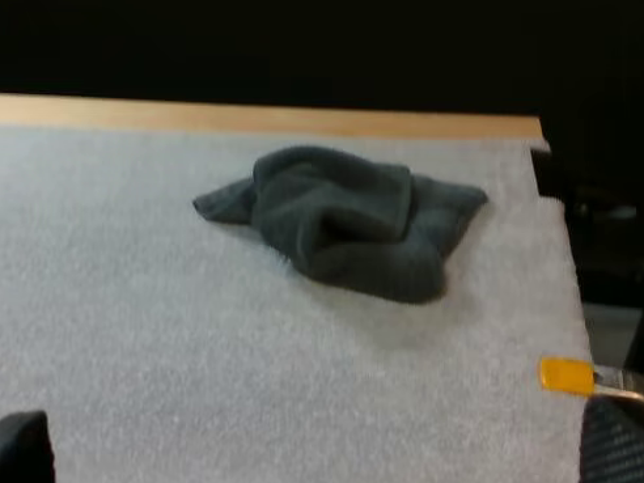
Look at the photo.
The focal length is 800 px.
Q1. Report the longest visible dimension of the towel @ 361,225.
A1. 21.1 centimeters

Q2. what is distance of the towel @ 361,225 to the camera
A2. 60.4 centimeters

